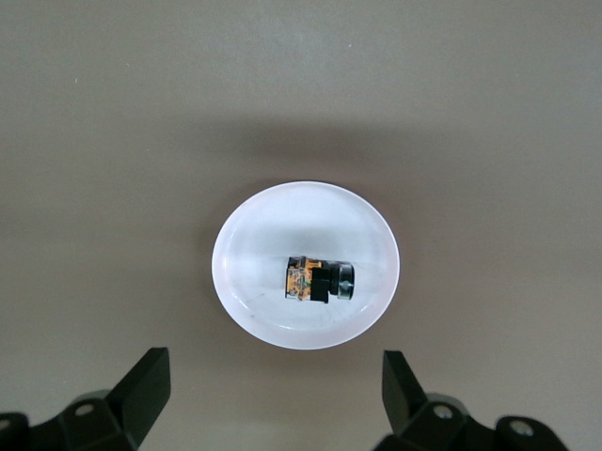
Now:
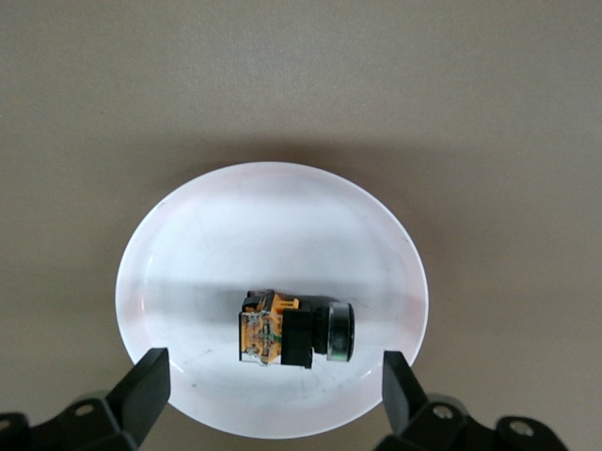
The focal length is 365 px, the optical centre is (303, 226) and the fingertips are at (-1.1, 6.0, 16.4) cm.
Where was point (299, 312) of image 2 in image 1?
[321, 269]
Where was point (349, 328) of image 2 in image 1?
[351, 280]
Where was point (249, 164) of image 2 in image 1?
[294, 182]
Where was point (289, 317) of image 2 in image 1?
[315, 272]
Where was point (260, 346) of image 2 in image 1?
[297, 289]
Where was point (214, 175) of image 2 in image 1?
[273, 188]
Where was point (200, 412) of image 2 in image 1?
[257, 332]
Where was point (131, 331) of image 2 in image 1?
[218, 281]
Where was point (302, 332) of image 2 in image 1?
[323, 281]
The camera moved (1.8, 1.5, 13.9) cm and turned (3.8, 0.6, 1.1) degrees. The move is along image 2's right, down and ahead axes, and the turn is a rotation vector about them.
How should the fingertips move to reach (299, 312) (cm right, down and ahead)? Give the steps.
In image 1: (321, 269)
Lens distortion: small, but the parallax is too slight for a reliable depth
Depth by eye ≈ 20.9 cm
Right of the camera = (x - centre x) * depth / focal length = (299 - 303) * 20.9 / 365 = -0.2 cm
Down from the camera = (y - centre y) * depth / focal length = (312 - 226) * 20.9 / 365 = 4.9 cm
From the fingertips = (right, down, depth) - fingertips = (-0.2, 4.9, 20.9) - (-1.1, 6.0, 16.4) = (0.9, -1.1, 4.5) cm
Is that point where the fingertips would close? no
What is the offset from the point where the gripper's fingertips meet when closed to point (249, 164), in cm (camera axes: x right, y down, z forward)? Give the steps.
In image 1: (294, 182)
Lens distortion: small
Without the rotation = (294, 182) rotated by (-3.8, -0.6, -1.1) degrees = (290, 207)
Shift in y = 207 - 164 = 43 px
Pixels from centre = 207 - 226 = -19 px
Depth = (focal length * move down - pixels from centre * move ahead) / shift = (365 * 1.5 - (-19) * 13.9) / 43 = (547.5 - (-264.1)) / 43 = 811.6 / 43 = 18.9 cm
Right of the camera = (x - centre x) * depth / focal length = (249 - 303) * 18.9 / 365 = -2.8 cm
Down from the camera = (y - centre y) * depth / focal length = (164 - 226) * 18.9 / 365 = -3.2 cm
From the fingertips = (right, down, depth) - fingertips = (-2.8, -3.2, 18.9) - (-1.1, 6.0, 16.4) = (-1.7, -9.2, 2.5) cm
Is that point where the fingertips would close? no
